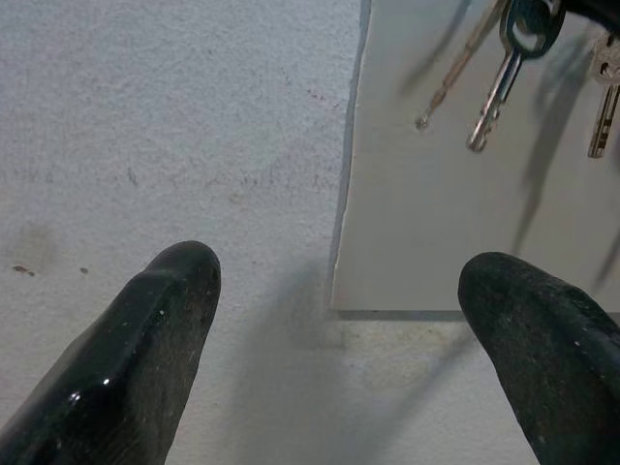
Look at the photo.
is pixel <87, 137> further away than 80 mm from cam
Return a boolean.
true
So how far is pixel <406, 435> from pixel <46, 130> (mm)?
Measured point to point, pixel <406, 435> and pixel <46, 130> are 272 mm apart.
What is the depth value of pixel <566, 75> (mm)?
From the viewpoint of this photo, pixel <566, 75> is 189 mm away.
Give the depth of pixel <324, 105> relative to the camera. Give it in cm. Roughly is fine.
The camera is separated from pixel <324, 105> by 18 cm.
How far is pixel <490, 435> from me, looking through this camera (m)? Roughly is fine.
Seen from the camera, pixel <490, 435> lies at a depth of 0.28 m.
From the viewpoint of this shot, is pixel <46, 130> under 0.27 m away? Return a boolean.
true
